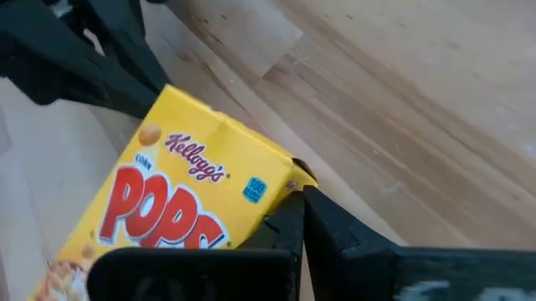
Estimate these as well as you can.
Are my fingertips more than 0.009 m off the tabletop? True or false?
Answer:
True.
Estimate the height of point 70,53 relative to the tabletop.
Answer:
0.072 m.
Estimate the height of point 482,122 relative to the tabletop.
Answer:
0.000 m.
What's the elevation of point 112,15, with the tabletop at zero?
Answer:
0.064 m.
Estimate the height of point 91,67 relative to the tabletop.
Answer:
0.064 m.
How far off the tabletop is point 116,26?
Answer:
0.061 m.
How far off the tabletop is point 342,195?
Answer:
0.000 m.
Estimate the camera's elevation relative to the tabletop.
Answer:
0.127 m.
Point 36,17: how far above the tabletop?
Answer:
0.084 m.
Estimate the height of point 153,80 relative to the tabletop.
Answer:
0.044 m.
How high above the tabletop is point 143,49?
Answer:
0.050 m.
